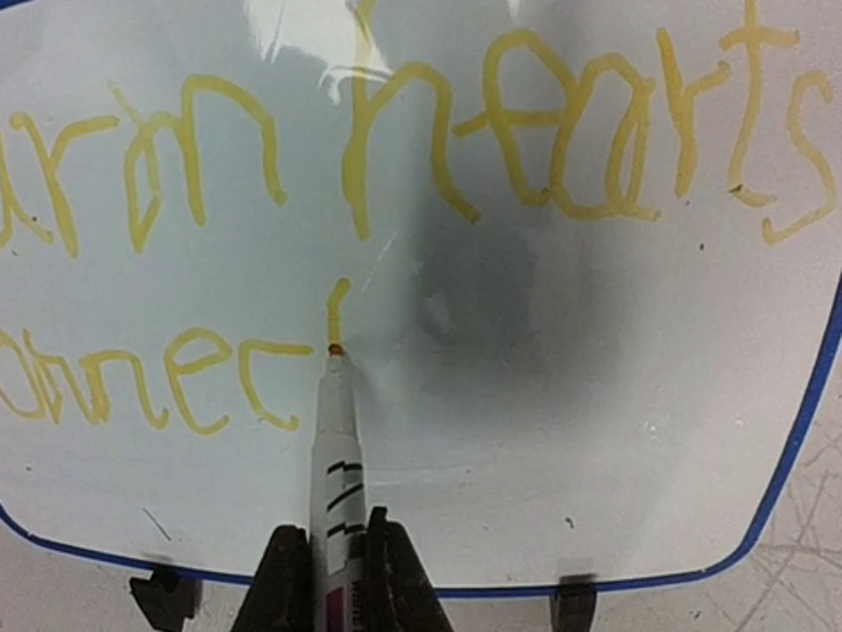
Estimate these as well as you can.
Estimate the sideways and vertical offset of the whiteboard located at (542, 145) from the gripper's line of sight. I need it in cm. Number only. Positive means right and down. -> (4.0, -5.3)
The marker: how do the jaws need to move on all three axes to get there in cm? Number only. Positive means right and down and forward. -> (-0.2, -0.8, 0.0)
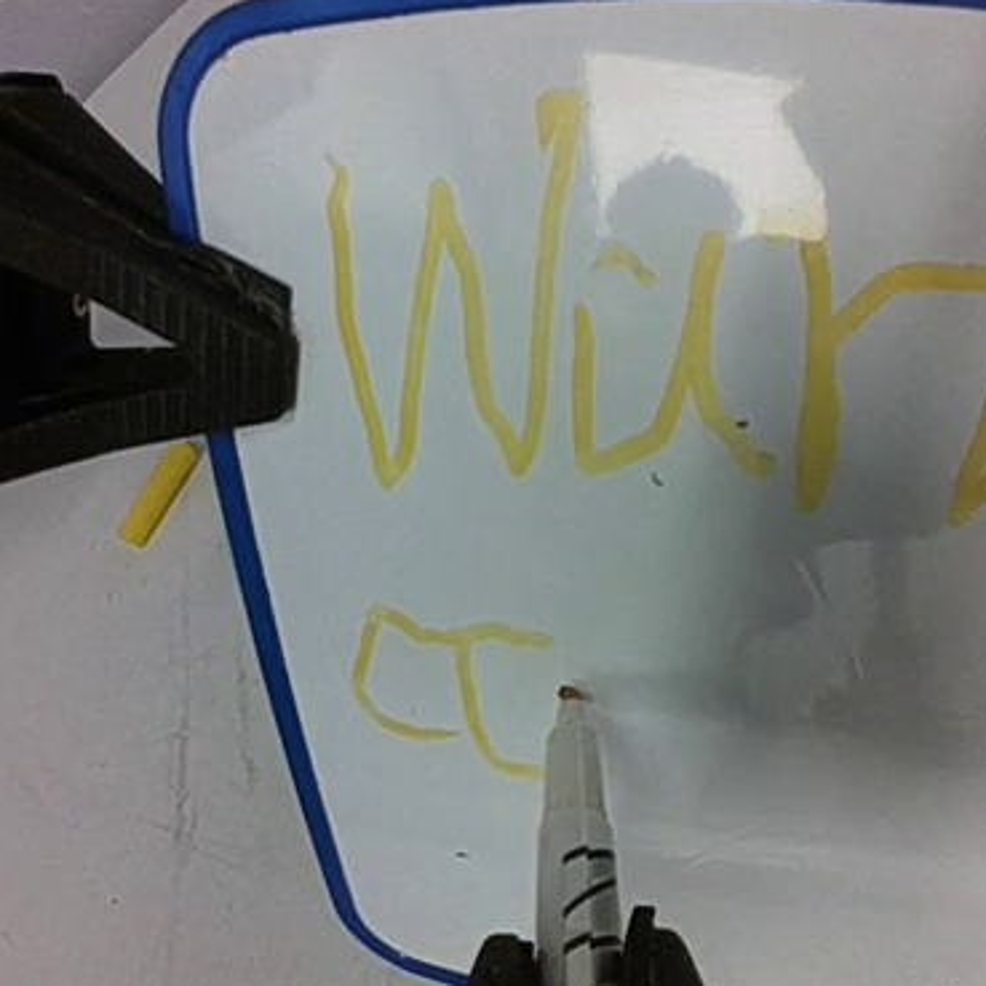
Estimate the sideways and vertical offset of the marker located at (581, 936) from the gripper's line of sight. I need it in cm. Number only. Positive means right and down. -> (-0.2, -0.8)
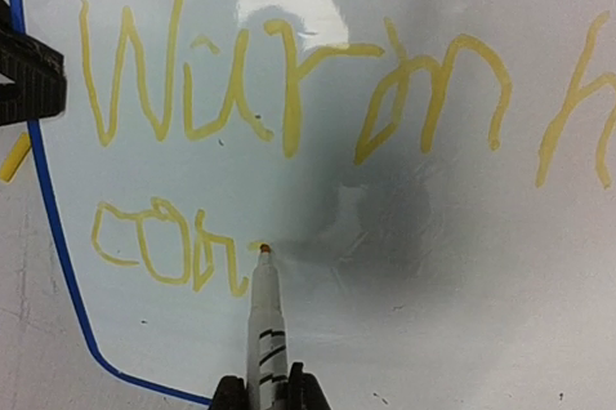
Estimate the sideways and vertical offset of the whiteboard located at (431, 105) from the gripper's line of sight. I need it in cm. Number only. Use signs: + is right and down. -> (4.3, -5.2)
